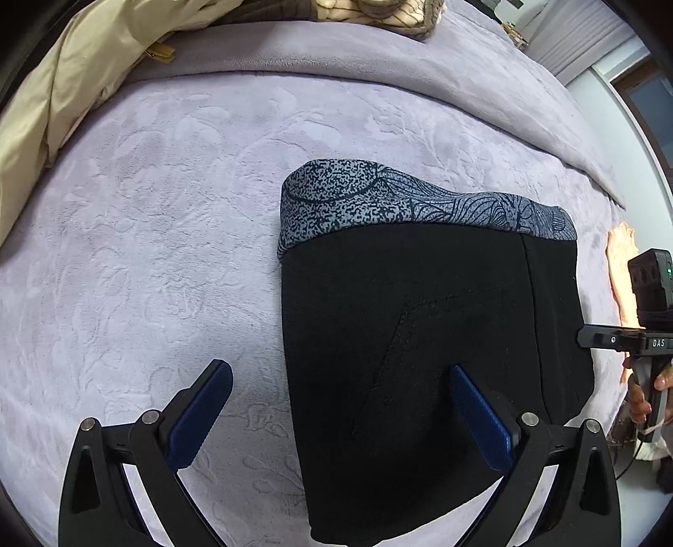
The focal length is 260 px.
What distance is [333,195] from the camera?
0.359 feet

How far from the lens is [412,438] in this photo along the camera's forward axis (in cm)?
10.8

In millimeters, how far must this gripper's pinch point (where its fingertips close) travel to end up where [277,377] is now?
42

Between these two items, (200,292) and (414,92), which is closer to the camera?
(200,292)

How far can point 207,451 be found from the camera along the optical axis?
0.124 metres

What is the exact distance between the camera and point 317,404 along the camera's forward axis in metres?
0.110

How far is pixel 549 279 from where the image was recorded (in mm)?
147

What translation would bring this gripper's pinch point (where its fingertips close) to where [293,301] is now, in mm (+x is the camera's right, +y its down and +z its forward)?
(-20, -28, -11)

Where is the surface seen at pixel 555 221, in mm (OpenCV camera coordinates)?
(185, -55, 158)

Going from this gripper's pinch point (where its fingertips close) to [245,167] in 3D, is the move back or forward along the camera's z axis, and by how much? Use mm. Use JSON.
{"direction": "forward", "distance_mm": 25}

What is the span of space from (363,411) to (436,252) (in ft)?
0.279

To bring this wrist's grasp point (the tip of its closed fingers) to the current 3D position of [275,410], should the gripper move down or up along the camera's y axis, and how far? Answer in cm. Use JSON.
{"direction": "down", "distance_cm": 4.0}

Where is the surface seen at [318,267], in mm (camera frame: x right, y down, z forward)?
(-9, -9, 117)

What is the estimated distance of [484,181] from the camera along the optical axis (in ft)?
0.693

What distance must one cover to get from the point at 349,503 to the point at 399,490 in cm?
2.7

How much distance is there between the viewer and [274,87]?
0.177 m

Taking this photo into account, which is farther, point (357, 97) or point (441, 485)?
point (357, 97)

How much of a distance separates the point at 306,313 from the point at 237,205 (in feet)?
0.285

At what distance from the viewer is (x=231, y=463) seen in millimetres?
127

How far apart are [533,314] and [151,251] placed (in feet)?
0.823

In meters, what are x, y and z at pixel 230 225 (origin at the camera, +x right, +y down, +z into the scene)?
(-0.066, -0.037, 0.147)

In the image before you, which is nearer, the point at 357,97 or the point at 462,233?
the point at 462,233

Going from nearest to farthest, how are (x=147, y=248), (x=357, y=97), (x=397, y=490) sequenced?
(x=397, y=490), (x=147, y=248), (x=357, y=97)

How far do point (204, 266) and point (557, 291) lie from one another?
0.252 meters

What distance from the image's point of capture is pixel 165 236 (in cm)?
13.5

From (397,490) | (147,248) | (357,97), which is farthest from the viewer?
(357,97)

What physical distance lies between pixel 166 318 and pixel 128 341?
0.115 ft
